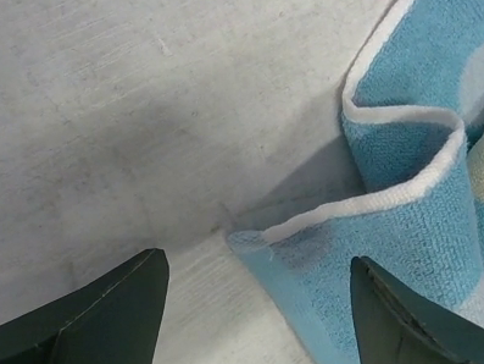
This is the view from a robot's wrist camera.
- After a 4 cm push forward along its pointing axis, is the end effector still shy of the light blue towel located at <477, 42>?
- yes
- Tell me the sideways offset of the light blue towel located at <477, 42> relative to the end effector.
- About 9 cm right.
